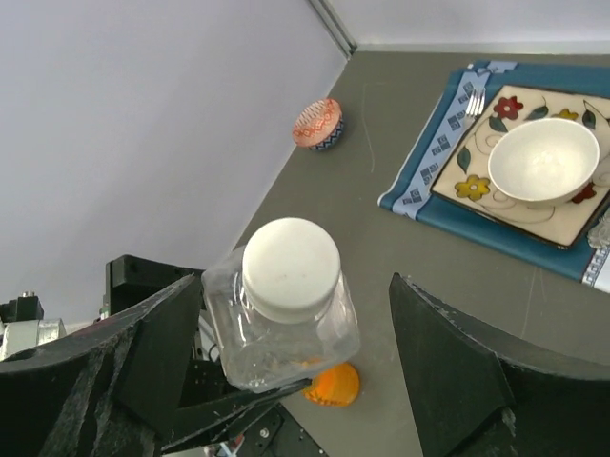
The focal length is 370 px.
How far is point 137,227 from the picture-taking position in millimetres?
742

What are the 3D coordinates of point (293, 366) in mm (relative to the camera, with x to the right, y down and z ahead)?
(-6, 68, 188)

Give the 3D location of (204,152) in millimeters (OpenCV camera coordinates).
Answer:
(-210, -165, 780)

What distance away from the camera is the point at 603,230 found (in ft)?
1.456

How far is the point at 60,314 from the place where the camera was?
70.3cm

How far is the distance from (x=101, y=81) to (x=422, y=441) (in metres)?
0.712

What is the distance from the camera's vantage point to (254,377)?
0.188m

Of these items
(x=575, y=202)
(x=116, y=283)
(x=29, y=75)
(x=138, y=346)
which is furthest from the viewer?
(x=29, y=75)

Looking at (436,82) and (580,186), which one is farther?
(436,82)

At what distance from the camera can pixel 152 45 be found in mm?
653

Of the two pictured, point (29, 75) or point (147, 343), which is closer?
point (147, 343)

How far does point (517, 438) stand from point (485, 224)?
0.511 m

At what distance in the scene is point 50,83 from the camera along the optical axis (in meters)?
0.580

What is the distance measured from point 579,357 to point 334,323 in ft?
1.251

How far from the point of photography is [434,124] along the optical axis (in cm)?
65.6

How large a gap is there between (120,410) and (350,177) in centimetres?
67.2

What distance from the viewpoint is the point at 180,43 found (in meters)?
0.681
